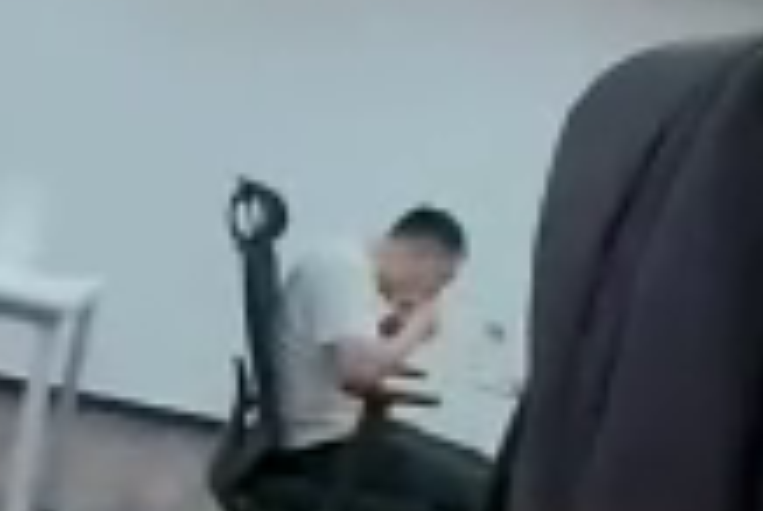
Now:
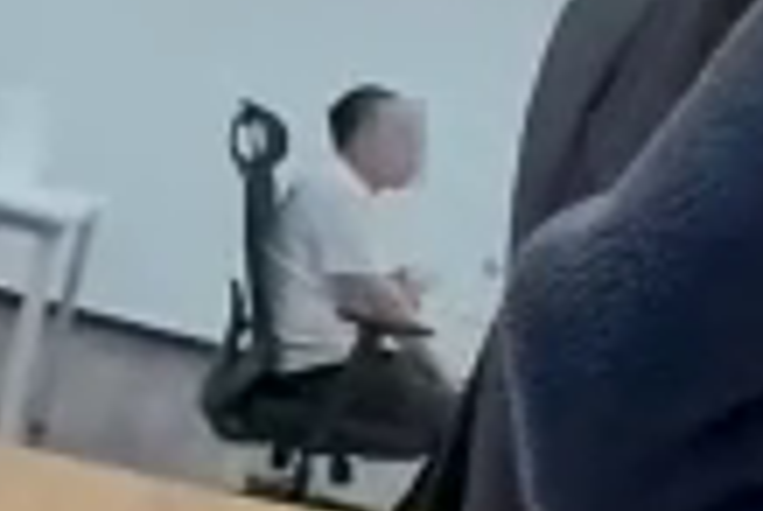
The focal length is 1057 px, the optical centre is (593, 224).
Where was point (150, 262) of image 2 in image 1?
[151, 342]
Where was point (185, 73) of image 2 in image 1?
[179, 154]
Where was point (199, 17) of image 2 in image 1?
[190, 97]
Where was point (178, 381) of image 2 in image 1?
[185, 461]
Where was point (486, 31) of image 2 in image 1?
[475, 96]
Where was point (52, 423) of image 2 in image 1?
out of view
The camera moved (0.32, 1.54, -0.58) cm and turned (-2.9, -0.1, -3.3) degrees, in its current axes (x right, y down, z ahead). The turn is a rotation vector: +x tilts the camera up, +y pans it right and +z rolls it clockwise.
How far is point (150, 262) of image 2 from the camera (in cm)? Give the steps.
Same point in image 1: (151, 342)
Lens distortion: too large to triangulate
Estimated depth ≈ 450.2 cm
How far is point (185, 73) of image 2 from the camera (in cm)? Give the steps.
Same point in image 1: (179, 154)
Lens distortion: too large to triangulate
Estimated depth ≈ 451.2 cm
